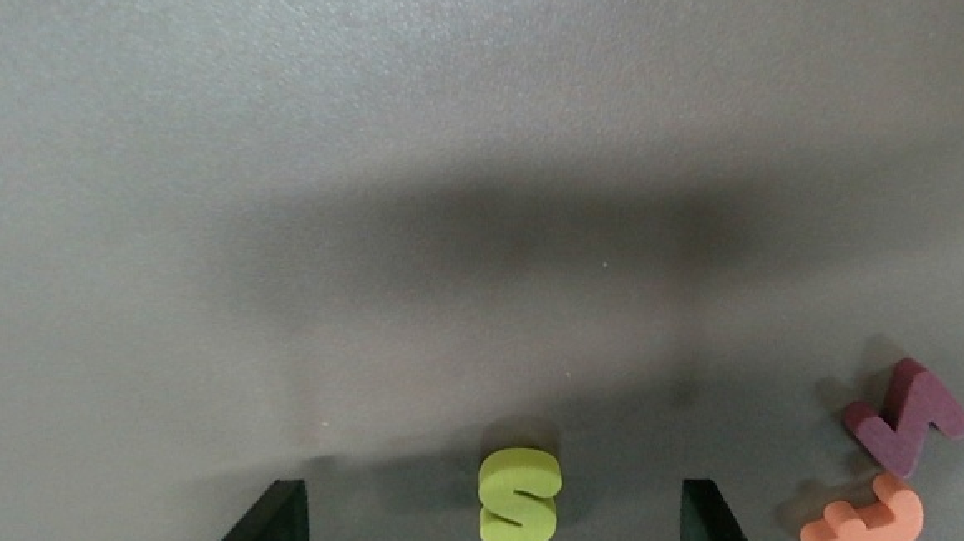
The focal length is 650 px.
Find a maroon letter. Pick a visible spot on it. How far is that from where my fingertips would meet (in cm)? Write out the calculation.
Where the fingertips would meet: pixel (495, 494), depth ≈ 16.4 cm
Maroon letter: pixel (903, 419), depth ≈ 16.1 cm
Ahead = object depth - fingertip depth = 16.1 - 16.4 = -0.3 cm
Right of the fingertips ≈ 10.3 cm
Down from the fingertips ≈ -2.0 cm
Distance = √(ahead² + right² + down²) = √((-0.3)² + 10.3² + (-2.0)²) = 10.5 cm
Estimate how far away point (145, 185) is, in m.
0.141
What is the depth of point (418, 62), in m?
0.138
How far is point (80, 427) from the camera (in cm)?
15.4
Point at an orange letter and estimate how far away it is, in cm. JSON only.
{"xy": [863, 526], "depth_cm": 16.7}
